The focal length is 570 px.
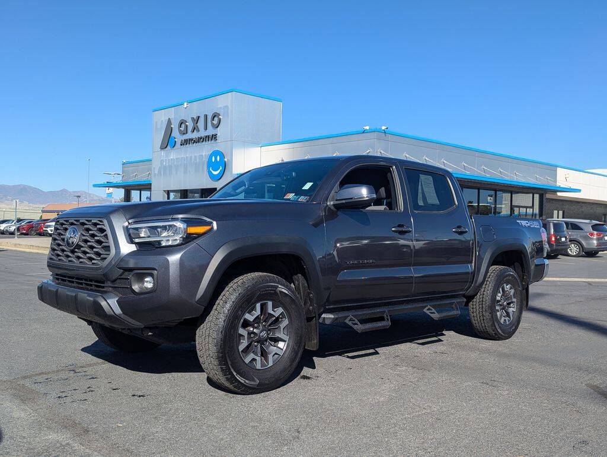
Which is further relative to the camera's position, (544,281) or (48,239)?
(48,239)

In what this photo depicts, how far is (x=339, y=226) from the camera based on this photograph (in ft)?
16.6

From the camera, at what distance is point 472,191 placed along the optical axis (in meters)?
30.9

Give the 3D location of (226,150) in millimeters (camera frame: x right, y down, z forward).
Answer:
(-3854, -3899, 28578)

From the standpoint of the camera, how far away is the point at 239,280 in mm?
4426

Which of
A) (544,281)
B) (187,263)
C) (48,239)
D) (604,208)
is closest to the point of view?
(187,263)

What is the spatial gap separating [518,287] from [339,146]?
19199 mm

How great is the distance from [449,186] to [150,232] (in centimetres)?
377

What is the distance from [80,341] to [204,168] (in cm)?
2441

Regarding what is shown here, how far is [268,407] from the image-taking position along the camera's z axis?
13.6ft

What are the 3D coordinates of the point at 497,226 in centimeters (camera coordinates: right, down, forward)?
(233, -3, 691)

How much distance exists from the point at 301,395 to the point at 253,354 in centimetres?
49

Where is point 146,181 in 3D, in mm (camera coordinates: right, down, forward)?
(-9827, -2961, 35812)

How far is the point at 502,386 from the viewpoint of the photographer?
4801 millimetres

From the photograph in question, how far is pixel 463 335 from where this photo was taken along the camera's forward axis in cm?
718

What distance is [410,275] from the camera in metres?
5.62

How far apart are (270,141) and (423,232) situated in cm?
2485

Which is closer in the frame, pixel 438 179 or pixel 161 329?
pixel 161 329

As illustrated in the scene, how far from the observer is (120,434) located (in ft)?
11.7

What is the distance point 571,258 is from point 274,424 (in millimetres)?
24345

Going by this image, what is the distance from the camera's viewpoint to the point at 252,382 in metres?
4.33

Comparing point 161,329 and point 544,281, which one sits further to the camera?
point 544,281

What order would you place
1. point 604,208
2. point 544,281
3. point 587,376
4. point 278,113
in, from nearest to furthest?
point 587,376 → point 544,281 → point 278,113 → point 604,208
